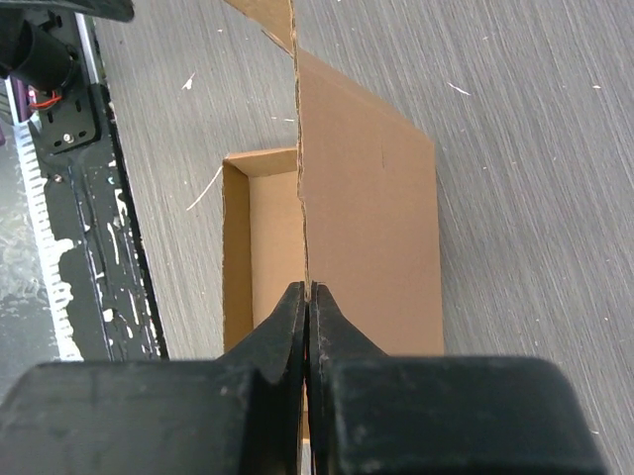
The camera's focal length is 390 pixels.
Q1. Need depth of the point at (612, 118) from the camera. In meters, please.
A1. It's about 0.357 m away.

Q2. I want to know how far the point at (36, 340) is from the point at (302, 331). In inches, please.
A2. 19.8 in

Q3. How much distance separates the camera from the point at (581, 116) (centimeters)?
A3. Its depth is about 36.2 cm.

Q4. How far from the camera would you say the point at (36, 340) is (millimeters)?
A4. It's roughly 465 mm from the lens.

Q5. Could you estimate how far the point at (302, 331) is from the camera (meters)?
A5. Depth: 0.098 m.

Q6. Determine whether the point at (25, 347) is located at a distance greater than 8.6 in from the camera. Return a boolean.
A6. true

